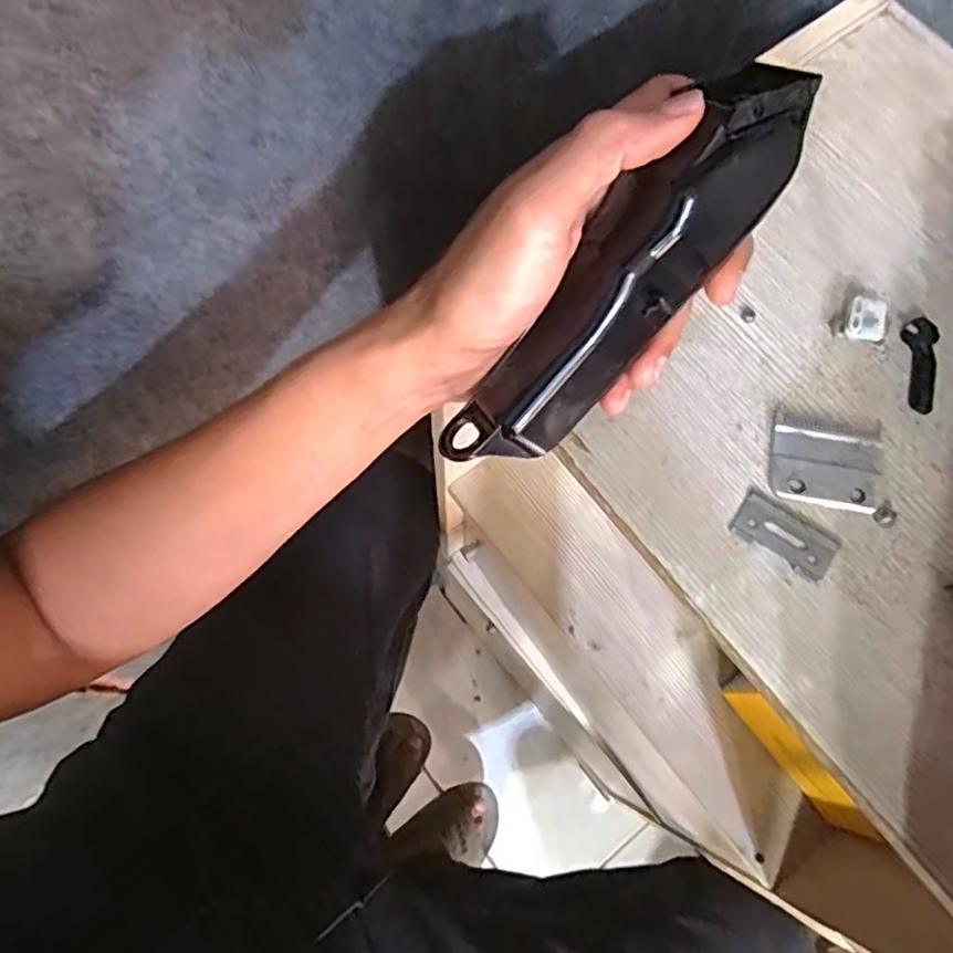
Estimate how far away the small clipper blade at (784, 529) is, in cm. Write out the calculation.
Edges: (738, 507), (831, 563)
Real size ≈ 4.4 cm
Size in pixels = √((831 - 738)² + (563 - 507)²) = 109 px
Focal length ≈ 700 px
Distance from the camera = focal length · real size / size in pixels = 700 · 4.4 / 109 = 28.3 cm
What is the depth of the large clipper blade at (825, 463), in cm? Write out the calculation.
Edges: (768, 452), (882, 473)
Real size ≈ 4.8 cm
Size in pixels = √((882 - 768)² + (473 - 452)²) = 116 px
Distance from the camera = focal length · real size / size in pixels = 700 · 4.8 / 116 = 29.0 cm
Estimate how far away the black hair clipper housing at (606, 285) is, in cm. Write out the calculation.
Edges: (798, 71), (465, 462)
Real size ≈ 18.5 cm
Size in pixels = √((798 - 465)² + (462 - 71)²) = 514 px
Distance from the camera = focal length · real size / size in pixels = 700 · 18.5 / 514 = 25.2 cm
